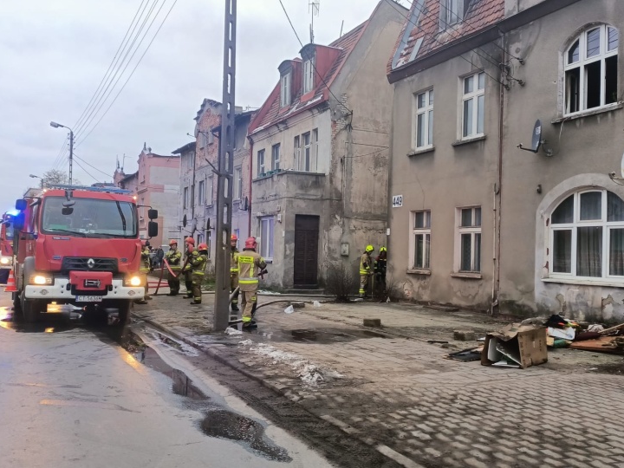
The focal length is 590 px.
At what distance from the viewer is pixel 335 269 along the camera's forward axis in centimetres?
1961

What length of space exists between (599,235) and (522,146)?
7.90 ft

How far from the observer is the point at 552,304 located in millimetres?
11716

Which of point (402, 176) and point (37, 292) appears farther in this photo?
point (402, 176)

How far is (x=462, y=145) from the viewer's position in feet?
47.2

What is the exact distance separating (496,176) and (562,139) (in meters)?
2.02

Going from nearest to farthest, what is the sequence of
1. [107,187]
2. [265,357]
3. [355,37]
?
[265,357] → [107,187] → [355,37]

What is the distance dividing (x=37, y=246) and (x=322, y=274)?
12.2 m

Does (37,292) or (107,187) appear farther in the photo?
(107,187)

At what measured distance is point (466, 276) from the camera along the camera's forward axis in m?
14.1

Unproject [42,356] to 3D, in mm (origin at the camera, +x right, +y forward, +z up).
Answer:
(-3865, 8550, -1756)

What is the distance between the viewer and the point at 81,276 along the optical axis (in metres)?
11.6

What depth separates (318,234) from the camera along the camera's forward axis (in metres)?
22.4

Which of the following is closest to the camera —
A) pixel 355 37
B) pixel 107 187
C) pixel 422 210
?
pixel 107 187

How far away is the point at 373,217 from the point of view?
22.7 metres

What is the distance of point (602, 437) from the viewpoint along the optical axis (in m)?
5.02

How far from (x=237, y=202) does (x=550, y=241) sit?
18884 mm

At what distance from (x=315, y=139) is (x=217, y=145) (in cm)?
1055

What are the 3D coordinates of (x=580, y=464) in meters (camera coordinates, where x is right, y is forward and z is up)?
(2.02, 4.41, -1.73)

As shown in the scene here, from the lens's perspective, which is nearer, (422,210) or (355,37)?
(422,210)

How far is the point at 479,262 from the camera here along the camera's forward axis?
46.3 feet

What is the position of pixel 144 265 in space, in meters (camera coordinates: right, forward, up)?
(-4.41, 15.64, -0.83)

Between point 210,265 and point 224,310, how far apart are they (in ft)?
62.0
